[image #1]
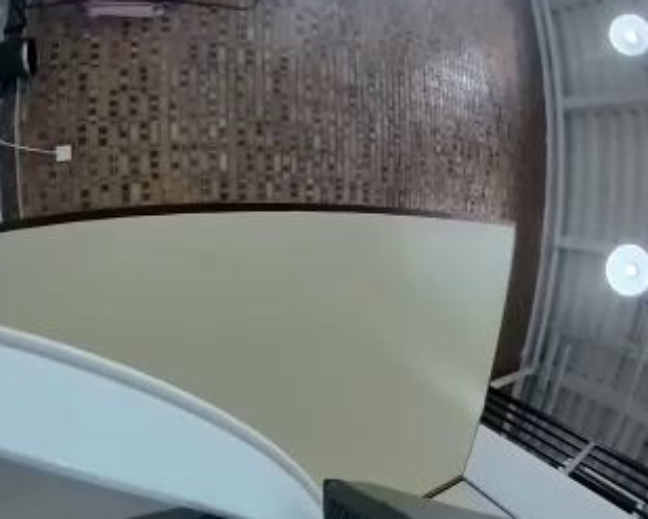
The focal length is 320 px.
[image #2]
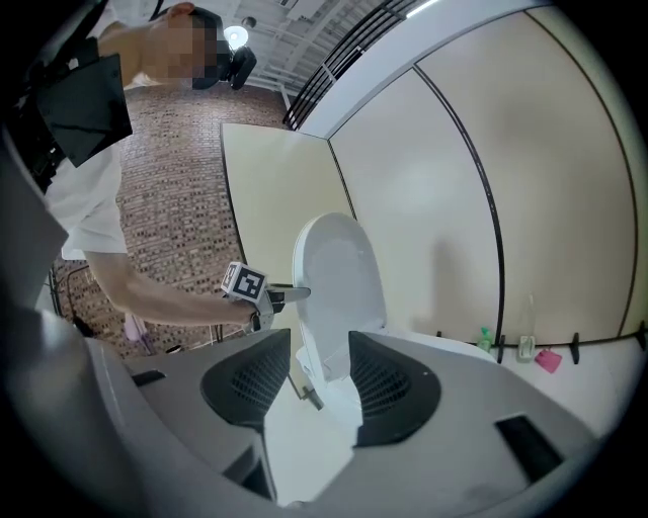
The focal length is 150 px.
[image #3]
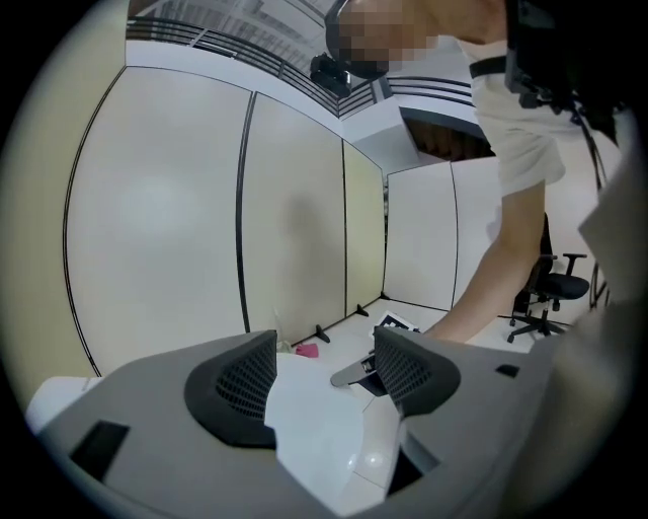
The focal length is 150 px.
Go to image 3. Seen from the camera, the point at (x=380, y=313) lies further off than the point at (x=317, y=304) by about 37 centimetres.
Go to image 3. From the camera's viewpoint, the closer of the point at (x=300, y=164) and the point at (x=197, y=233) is the point at (x=197, y=233).
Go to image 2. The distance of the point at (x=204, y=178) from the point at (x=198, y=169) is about 19 centimetres.
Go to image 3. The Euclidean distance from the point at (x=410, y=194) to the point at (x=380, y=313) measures 156 centimetres.
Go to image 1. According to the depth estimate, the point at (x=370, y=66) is 241 centimetres from the camera.
